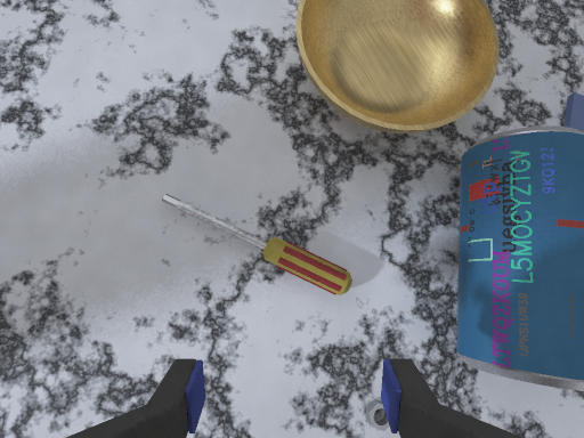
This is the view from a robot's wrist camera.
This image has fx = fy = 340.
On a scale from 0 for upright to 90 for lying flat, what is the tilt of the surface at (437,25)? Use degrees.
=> around 48°
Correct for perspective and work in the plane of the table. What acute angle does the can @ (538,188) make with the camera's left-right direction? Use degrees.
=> around 83°
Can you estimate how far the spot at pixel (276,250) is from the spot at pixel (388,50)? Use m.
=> around 0.159 metres
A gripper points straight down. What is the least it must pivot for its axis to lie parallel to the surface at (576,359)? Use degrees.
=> around 83°
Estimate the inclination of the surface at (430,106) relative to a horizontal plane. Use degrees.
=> around 38°
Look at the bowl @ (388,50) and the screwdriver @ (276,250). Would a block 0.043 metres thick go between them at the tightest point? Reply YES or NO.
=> YES
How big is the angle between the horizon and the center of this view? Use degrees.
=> around 78°
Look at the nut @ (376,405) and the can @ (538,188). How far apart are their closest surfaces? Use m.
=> around 0.047 metres
